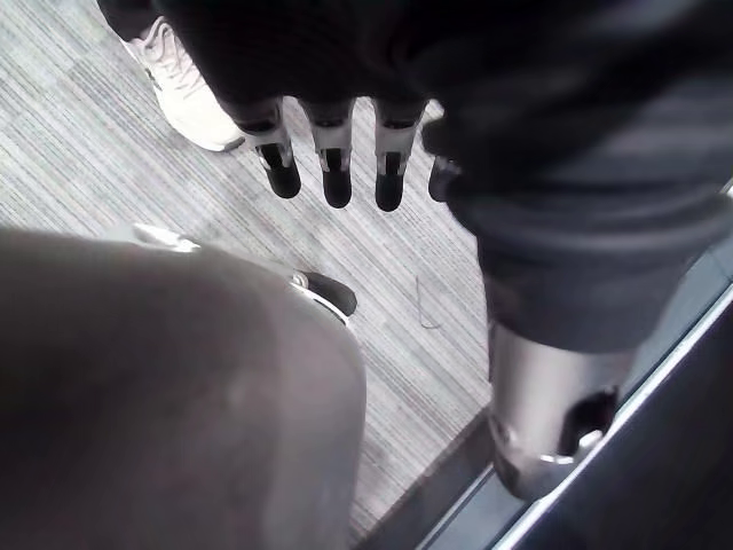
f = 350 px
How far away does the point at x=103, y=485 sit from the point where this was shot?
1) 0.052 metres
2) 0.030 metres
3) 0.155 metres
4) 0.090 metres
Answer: 4
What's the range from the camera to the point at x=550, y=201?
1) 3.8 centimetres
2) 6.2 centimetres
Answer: 2
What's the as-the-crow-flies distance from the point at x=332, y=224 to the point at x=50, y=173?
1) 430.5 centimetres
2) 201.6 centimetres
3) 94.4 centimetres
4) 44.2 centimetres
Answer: 4
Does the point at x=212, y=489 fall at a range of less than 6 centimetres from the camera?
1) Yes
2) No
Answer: 2
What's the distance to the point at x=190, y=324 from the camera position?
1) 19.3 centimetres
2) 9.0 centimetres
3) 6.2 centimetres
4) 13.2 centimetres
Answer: 4
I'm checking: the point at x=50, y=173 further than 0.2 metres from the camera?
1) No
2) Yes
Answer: 2
